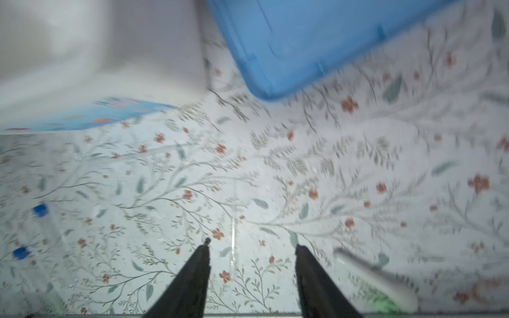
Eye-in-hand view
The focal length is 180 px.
**Question:** If the white handle at (402, 295) and the blue lid at (292, 40) swapped places, which way would the white handle at (402, 295) have to move across the image, left or right?
**Answer:** left

**Question:** Plotting raw top-origin pixel (x, y) centers on a standard y-up chart, which point sits nearer the chart's top, the blue lid at (292, 40) or the white handle at (402, 295)?
**Answer:** the white handle

**Question:** Moving rightward in the image from the white handle at (402, 295), is the gripper heading toward or away from the blue lid at (292, 40)?
**Answer:** away from

